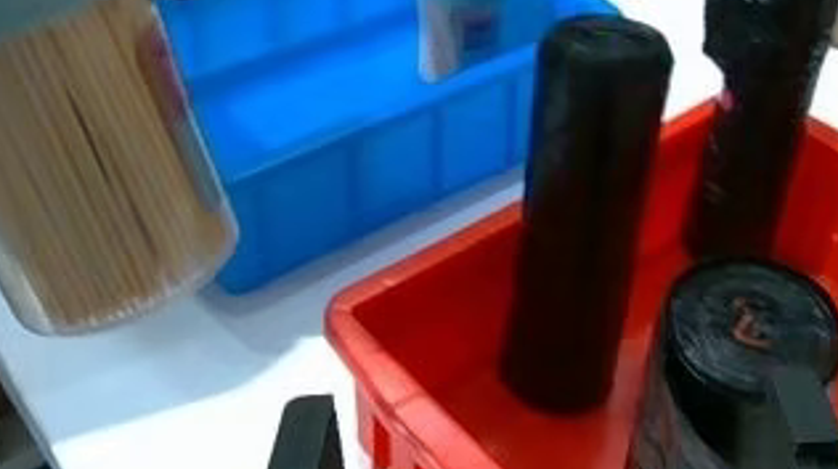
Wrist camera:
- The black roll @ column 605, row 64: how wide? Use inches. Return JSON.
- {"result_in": 1.6}
